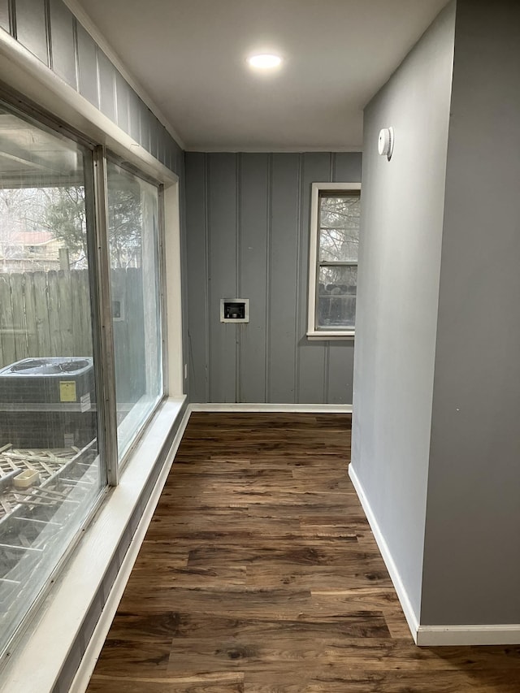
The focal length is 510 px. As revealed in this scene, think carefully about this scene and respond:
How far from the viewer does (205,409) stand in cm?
476

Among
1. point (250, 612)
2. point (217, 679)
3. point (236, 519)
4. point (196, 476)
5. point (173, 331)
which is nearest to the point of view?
point (217, 679)

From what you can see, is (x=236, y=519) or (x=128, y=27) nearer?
(x=128, y=27)

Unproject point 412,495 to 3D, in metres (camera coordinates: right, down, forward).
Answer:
(0.60, 0.59, 2.03)

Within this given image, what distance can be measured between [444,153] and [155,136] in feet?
6.59

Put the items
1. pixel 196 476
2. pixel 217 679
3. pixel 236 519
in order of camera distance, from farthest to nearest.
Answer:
pixel 196 476 → pixel 236 519 → pixel 217 679

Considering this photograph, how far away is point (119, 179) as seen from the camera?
2775 mm

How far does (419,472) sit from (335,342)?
108 inches

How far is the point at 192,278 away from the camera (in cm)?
455

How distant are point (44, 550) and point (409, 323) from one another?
1600 mm

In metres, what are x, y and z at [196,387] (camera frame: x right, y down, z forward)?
(-0.59, 0.38, 4.75)

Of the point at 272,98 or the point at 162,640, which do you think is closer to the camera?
the point at 162,640

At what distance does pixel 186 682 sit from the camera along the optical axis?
177 centimetres

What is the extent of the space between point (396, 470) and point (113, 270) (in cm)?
170

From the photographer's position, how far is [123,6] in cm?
174

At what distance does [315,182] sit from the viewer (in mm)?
4391

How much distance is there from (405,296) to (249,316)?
8.48ft

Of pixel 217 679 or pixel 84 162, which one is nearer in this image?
pixel 217 679

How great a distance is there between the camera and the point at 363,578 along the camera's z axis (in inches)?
92.1

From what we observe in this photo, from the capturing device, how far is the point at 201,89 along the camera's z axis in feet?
8.83

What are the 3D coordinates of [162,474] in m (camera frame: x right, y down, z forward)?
(-0.62, 0.82, 3.30)

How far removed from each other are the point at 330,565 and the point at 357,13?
2.30 meters

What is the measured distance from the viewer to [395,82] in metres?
2.32
